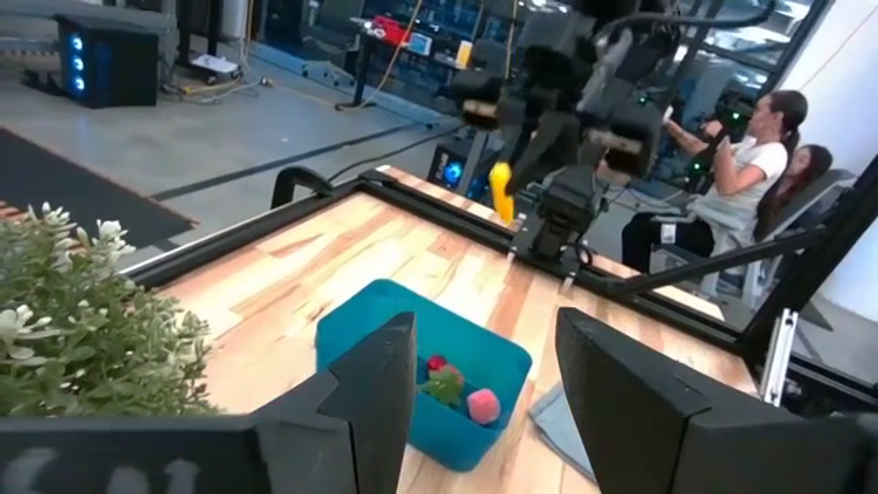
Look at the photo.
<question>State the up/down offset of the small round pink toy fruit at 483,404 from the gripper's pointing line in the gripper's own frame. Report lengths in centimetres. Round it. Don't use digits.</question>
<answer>Down twenty-three centimetres.</answer>
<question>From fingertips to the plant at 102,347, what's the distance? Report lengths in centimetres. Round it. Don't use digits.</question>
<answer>Seventeen centimetres.</answer>
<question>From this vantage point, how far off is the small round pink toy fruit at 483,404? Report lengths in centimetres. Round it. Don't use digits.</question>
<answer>Forty-two centimetres.</answer>
